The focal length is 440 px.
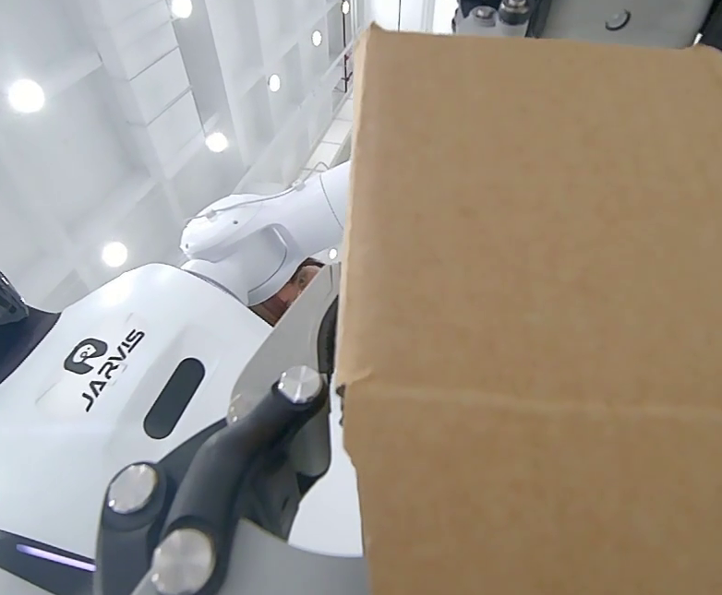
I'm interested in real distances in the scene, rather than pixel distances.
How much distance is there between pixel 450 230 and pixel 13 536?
41.3 centimetres

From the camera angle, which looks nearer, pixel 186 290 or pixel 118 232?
pixel 186 290

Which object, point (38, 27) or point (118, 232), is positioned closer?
point (38, 27)

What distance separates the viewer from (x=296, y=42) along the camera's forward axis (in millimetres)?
5685

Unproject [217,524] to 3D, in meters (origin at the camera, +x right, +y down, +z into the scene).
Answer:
(-0.020, 0.032, 0.064)

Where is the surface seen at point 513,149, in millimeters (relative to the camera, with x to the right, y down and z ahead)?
(28, -27, 78)

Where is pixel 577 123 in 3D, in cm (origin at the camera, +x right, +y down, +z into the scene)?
(4.2, -3.4, 8.1)

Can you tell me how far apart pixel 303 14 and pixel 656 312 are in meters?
6.763

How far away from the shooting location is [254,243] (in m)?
0.542

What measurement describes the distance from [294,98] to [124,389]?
6.444 m

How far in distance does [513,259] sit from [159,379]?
0.356 m

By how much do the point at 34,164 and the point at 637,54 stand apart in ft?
15.903

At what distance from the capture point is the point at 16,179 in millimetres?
3625

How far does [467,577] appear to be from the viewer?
0.053 m

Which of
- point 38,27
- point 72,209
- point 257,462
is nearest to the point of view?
point 257,462

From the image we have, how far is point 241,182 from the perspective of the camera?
221.15 inches

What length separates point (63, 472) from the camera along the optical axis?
32.5cm

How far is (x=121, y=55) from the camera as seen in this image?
3912 millimetres

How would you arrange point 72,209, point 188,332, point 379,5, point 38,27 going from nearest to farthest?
point 188,332, point 38,27, point 72,209, point 379,5

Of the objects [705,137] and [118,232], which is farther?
[118,232]

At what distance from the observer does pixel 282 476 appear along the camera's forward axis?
0.079 m

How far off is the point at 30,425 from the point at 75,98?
4.693m

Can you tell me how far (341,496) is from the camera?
1.262 feet
